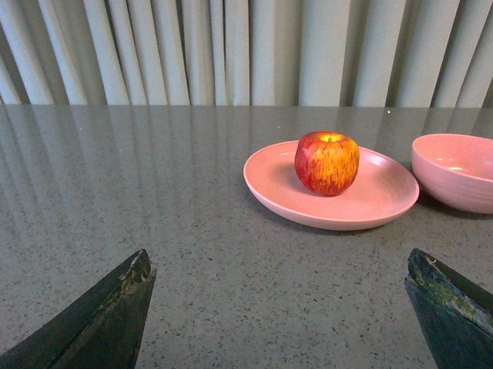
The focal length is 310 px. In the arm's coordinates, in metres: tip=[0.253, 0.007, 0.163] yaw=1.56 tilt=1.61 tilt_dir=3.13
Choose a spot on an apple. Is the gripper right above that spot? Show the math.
Apple: pixel (326, 161)
Where the gripper would land: below the picture
Error right in the picture ≈ 0.077 m
Error up in the picture ≈ 0.214 m
Picture right, in the arm's axes = (cos(yaw), sin(yaw)) = (cos(1.56), sin(1.56)) = (0.011, 1.000)
Picture up, in the arm's axes = (-sin(yaw), cos(yaw)) = (-1.000, 0.011)
Move = error right · picture right + error up · picture up = 0.077 · (0.011, 1.000) + 0.214 · (-1.000, 0.011) = (-0.213, 0.079) m
New position = tip + move = (0.253, 0.007) + (-0.213, 0.079) = (0.040, 0.086) m
Distance to move = √((-0.213)² + 0.079²) = 0.227 m
Lined up (within 0.02 m)? 0.227 ≥ 0.02, so no
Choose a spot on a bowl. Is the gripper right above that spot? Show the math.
Bowl: pixel (454, 180)
Where the gripper would land: below the picture
Error right in the picture ≈ 0.197 m
Error up in the picture ≈ 0.186 m
Picture right, in the arm's axes = (cos(yaw), sin(yaw)) = (cos(1.56), sin(1.56)) = (0.011, 1.000)
Picture up, in the arm's axes = (-sin(yaw), cos(yaw)) = (-1.000, 0.011)
Move = error right · picture right + error up · picture up = 0.197 · (0.011, 1.000) + 0.186 · (-1.000, 0.011) = (-0.184, 0.199) m
New position = tip + move = (0.253, 0.007) + (-0.184, 0.199) = (0.069, 0.206) m
Distance to move = √((-0.184)² + 0.199²) = 0.271 m
Lined up (within 0.02 m)? 0.271 ≥ 0.02, so no
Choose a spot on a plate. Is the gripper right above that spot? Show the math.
Plate: pixel (285, 193)
Where the gripper would land: below the picture
Error right in the picture ≈ 0.039 m
Error up in the picture ≈ 0.234 m
Picture right, in the arm's axes = (cos(yaw), sin(yaw)) = (cos(1.56), sin(1.56)) = (0.011, 1.000)
Picture up, in the arm's axes = (-sin(yaw), cos(yaw)) = (-1.000, 0.011)
Move = error right · picture right + error up · picture up = 0.039 · (0.011, 1.000) + 0.234 · (-1.000, 0.011) = (-0.234, 0.042) m
New position = tip + move = (0.253, 0.007) + (-0.234, 0.042) = (0.019, 0.049) m
Distance to move = √((-0.234)² + 0.042²) = 0.238 m
Lined up (within 0.02 m)? 0.238 ≥ 0.02, so no
